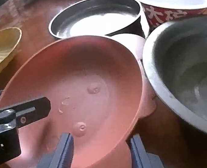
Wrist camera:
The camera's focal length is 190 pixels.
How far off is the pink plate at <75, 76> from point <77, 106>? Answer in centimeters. 4.0cm
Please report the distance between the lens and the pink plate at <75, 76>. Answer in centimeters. 19.7cm
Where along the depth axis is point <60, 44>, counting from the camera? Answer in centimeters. 20.5cm
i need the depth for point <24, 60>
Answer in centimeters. 25.4cm
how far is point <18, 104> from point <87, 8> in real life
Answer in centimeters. 22.9cm
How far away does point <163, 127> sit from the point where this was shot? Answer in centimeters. 14.3cm
